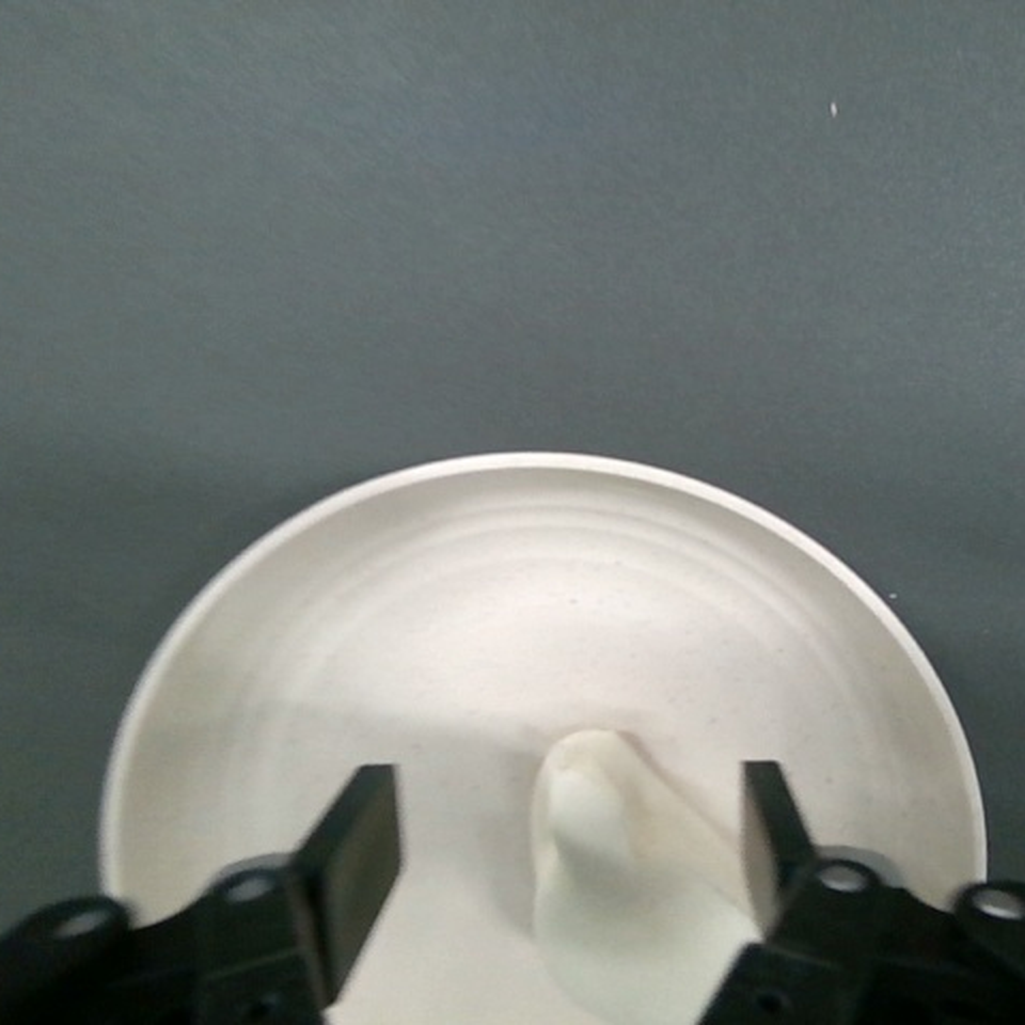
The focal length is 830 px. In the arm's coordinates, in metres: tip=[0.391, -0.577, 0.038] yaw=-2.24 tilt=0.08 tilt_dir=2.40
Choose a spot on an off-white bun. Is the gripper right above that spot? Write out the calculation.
Off-white bun: pixel (618, 865)
Where the gripper would land: (579, 777)
Gap right in the image ≈ 0.008 m
Gap up in the image ≈ -0.022 m
Image right, in the arm's axes = (cos(yaw), sin(yaw)) = (cos(-2.24), sin(-2.24)) = (-0.620, -0.784)
Image up, in the arm's axes = (-sin(yaw), cos(yaw)) = (0.784, -0.620)
Move = gap right × image right + gap up × image up = 0.008 × (-0.620, -0.784) + (-0.022) × (0.784, -0.620) = (-0.022, 0.007) m
New position = tip + move = (0.391, -0.577) + (-0.022, 0.007) = (0.369, -0.570) m
Length of the move = √((-0.022)² + 0.007²) = 0.023 m
Lined up (within 0.02 m)? 0.023 ≥ 0.02, so no
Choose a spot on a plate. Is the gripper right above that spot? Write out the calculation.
Plate: pixel (470, 579)
Where the gripper would land: (579, 777)
Gap right in the image ≈ -0.025 m
Gap up in the image ≈ 0.044 m
Image right, in the arm's axes = (cos(yaw), sin(yaw)) = (cos(-2.24), sin(-2.24)) = (-0.620, -0.784)
Image up, in the arm's axes = (-sin(yaw), cos(yaw)) = (0.784, -0.620)
Move = gap right × image right + gap up × image up = -0.025 × (-0.620, -0.784) + 0.044 × (0.784, -0.620) = (0.050, -0.008) m
New position = tip + move = (0.391, -0.577) + (0.050, -0.008) = (0.441, -0.585) m
Length of the move = √(0.050² + (-0.008)²) = 0.051 m
Lined up (within 0.02 m)? 0.051 ≥ 0.02, so no
